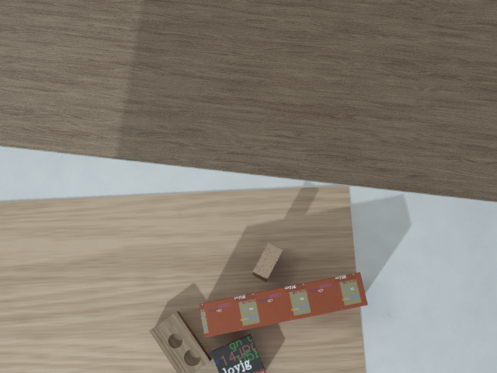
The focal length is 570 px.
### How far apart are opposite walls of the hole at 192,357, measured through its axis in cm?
2.4 centimetres

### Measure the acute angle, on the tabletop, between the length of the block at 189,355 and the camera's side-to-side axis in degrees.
54°

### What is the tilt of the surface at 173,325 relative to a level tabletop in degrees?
0°

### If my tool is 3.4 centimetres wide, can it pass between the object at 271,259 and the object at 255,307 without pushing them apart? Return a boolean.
false

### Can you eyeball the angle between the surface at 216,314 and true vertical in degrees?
90°

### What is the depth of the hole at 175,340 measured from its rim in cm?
0.9 centimetres

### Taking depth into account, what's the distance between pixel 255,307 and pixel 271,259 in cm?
7.4 centimetres

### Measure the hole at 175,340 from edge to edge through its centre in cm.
2.1 centimetres

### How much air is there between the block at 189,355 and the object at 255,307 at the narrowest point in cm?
1.7 centimetres

